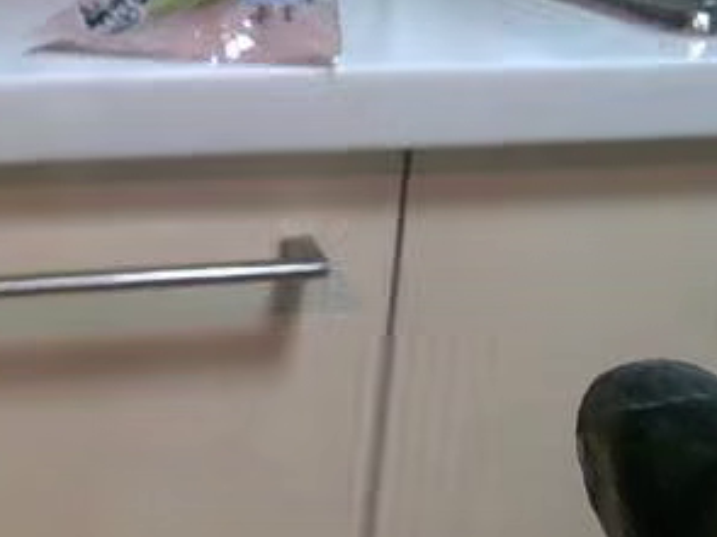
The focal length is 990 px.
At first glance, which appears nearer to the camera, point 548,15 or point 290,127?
point 290,127

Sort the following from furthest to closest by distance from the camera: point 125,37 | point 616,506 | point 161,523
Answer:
point 161,523
point 125,37
point 616,506

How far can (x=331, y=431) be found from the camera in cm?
52.1

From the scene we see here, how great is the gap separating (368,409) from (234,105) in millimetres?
185

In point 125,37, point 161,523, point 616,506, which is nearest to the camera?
point 616,506

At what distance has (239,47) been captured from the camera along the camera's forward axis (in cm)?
42.4

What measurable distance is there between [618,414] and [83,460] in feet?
1.395

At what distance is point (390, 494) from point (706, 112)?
250 millimetres

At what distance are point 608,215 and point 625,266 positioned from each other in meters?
0.032

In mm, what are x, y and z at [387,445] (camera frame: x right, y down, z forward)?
(14, 95, 535)

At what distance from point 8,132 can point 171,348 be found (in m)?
0.134

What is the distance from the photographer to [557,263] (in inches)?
20.25

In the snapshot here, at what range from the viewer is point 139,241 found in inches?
17.28

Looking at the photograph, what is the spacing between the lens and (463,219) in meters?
0.488

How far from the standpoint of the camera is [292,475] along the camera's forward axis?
526 mm

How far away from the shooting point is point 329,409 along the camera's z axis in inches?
20.23

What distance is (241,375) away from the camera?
489 millimetres

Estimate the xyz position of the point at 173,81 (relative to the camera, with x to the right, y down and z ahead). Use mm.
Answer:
(-78, -78, 408)

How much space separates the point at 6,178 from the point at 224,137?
96mm

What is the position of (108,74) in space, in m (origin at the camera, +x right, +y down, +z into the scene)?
(-0.104, -0.081, 0.401)

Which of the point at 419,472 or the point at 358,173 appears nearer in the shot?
the point at 358,173

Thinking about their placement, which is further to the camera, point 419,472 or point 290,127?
point 419,472

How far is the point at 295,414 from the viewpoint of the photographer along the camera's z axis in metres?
0.509
